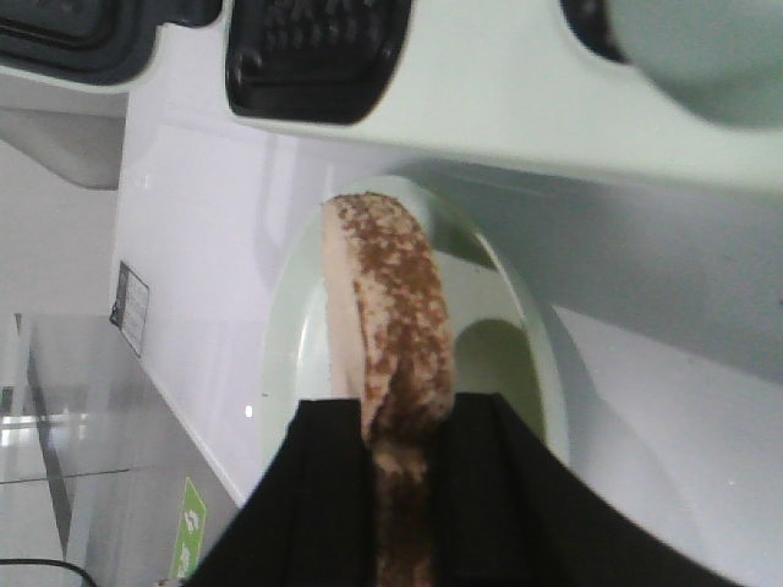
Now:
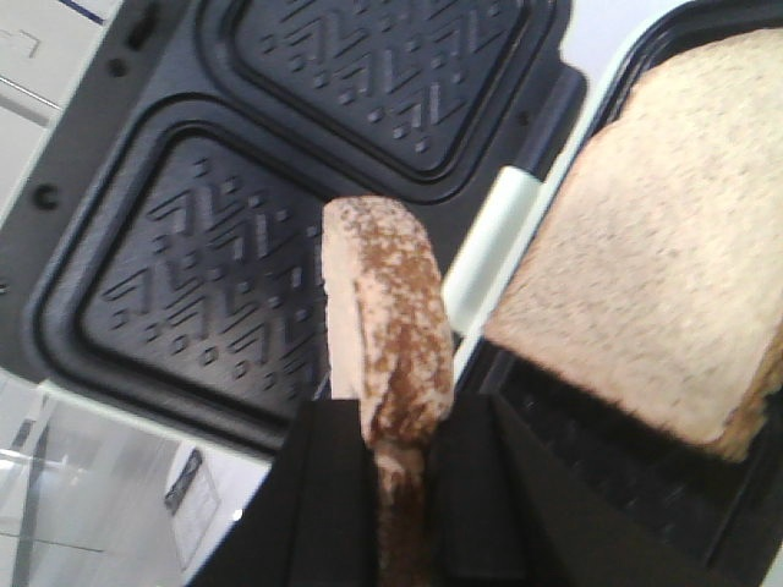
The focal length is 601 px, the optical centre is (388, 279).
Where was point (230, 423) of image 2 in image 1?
[18, 38]
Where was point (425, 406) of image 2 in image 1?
moved
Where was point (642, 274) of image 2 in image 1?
out of view
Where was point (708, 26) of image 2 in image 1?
out of view
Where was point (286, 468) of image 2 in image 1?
on the gripper
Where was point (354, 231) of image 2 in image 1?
moved
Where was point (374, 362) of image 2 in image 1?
moved
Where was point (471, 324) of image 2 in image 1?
out of view
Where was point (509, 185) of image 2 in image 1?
out of view
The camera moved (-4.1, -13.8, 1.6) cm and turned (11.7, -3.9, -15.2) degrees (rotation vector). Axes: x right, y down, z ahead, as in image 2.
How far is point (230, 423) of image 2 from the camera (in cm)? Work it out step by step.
In image 1: (18, 38)
Lens distortion: small
Corrected for the turn = (18, 38) rotated by (-11.7, 3.9, 15.2) degrees = (147, 103)
Parallax in y = 103 - 423 = -320 px
Pixels from centre = 103 - 279 = -176 px
Depth = (focal length * move down - pixels from centre * move ahead) / parallax = (601 * (-13.8) - (-176) * 1.6) / (-320) = (-8293.8 - (-281.6)) / (-320) = -8012.2 / (-320) = 25.0 cm
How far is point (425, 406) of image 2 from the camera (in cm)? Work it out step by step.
In image 1: it moved, so can't triangulate
Depth ~ 10.4 cm
